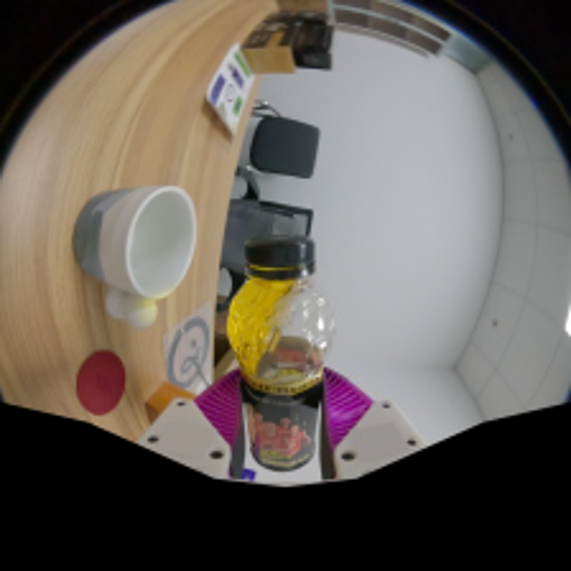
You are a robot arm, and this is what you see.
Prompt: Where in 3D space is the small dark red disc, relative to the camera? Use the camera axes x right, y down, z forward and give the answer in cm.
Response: (-21.2, 11.4, 18.3)

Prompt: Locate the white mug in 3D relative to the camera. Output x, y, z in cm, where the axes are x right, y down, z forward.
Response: (-14.5, -4.1, 18.5)

